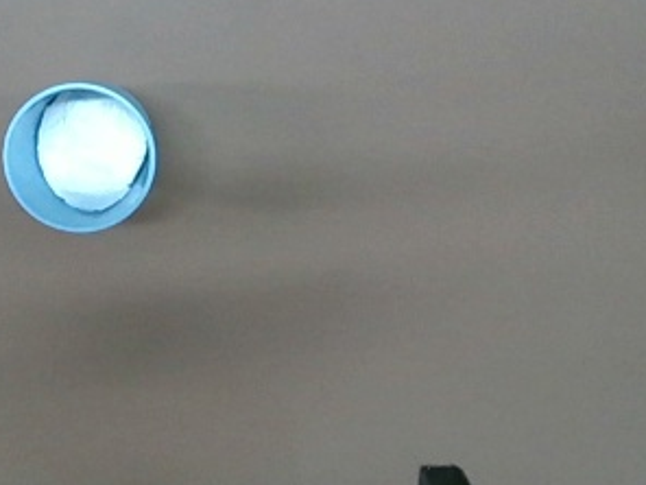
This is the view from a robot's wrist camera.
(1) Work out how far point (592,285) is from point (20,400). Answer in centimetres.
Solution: about 40.0 centimetres
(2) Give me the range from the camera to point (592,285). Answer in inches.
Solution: about 24.0 inches
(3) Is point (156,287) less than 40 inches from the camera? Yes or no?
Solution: yes
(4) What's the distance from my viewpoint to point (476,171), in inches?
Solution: about 22.6 inches
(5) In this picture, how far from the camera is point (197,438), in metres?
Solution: about 0.597 metres
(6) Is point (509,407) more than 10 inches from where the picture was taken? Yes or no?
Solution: yes
